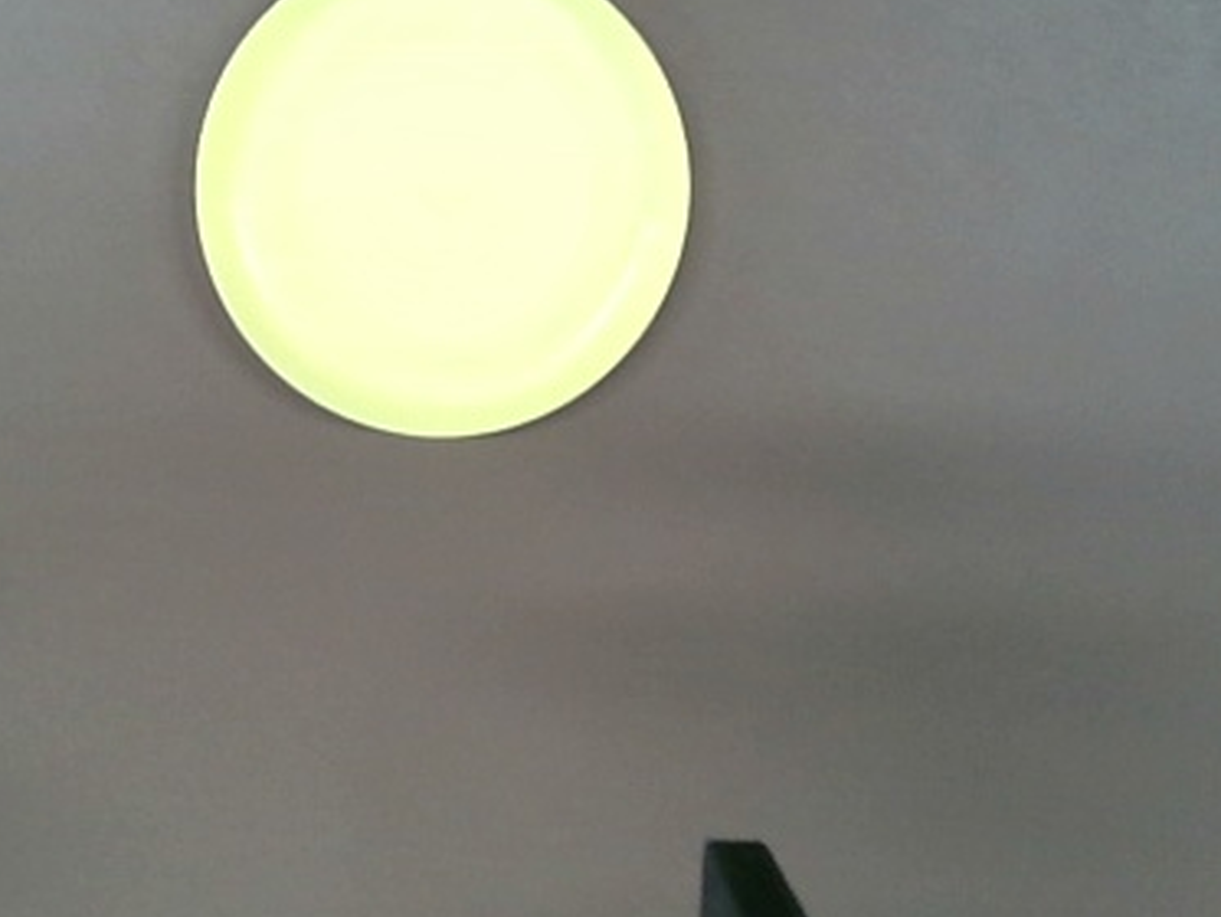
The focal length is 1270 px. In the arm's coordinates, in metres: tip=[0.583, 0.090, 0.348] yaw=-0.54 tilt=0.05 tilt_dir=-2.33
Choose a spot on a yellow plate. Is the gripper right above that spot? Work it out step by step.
Yellow plate: at (443, 145)
Where the gripper would land: (401, 418)
Error right in the picture ≈ 0.018 m
Error up in the picture ≈ 0.105 m
Picture right, in the arm's axes = (cos(yaw), sin(yaw)) = (cos(-0.54), sin(-0.54)) = (0.858, -0.514)
Picture up, in the arm's axes = (-sin(yaw), cos(yaw)) = (0.514, 0.858)
Move = error right × picture right + error up × picture up = 0.018 × (0.858, -0.514) + 0.105 × (0.514, 0.858) = (0.069, 0.081) m
New position = tip + move = (0.583, 0.090) + (0.069, 0.081) = (0.652, 0.171) m
Length of the move = √(0.069² + 0.081²) = 0.106 m
Lined up (within 0.02 m)? 0.106 ≥ 0.02, so no
